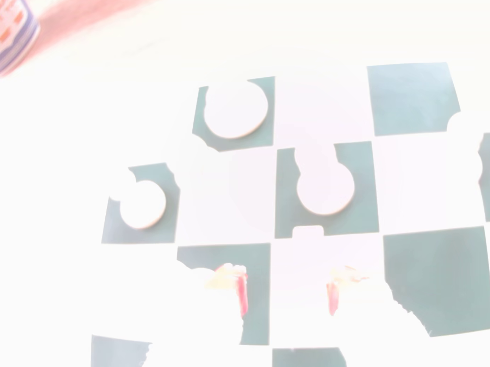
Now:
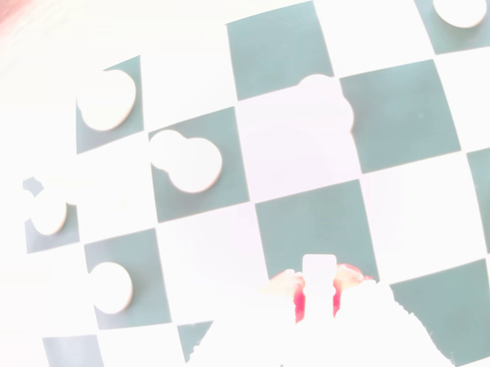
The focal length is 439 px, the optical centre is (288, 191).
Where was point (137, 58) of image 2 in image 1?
[272, 78]
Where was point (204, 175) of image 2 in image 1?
[336, 199]
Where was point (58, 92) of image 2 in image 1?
[174, 92]
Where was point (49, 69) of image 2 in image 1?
[166, 68]
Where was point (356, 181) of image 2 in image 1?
[481, 228]
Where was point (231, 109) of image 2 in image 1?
[368, 143]
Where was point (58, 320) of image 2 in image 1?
[117, 322]
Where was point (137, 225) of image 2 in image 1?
[247, 238]
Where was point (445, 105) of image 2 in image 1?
out of view
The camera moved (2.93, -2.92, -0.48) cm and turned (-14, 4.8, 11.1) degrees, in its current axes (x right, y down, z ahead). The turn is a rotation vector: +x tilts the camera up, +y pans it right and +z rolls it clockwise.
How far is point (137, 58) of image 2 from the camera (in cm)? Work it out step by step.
In image 1: (272, 78)
Lens distortion: too large to triangulate
Depth ≈ 16.5 cm
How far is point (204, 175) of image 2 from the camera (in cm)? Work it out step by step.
In image 1: (336, 199)
Lens distortion: small
Corrected for the turn = (336, 199) rotated by (14, -4.8, -11.1) degrees = (290, 85)
Parallax in y = 85 - 175 = -90 px
Pixels from centre = 85 - 191 = -106 px
Depth = (focal length * move down - pixels from centre * move ahead) / parallax = (439 * (-2.92) - (-106) * (-0.48)) / (-90) = (-1281.88 - 50.88) / (-90) = -1332.76 / (-90) = 14.8 cm
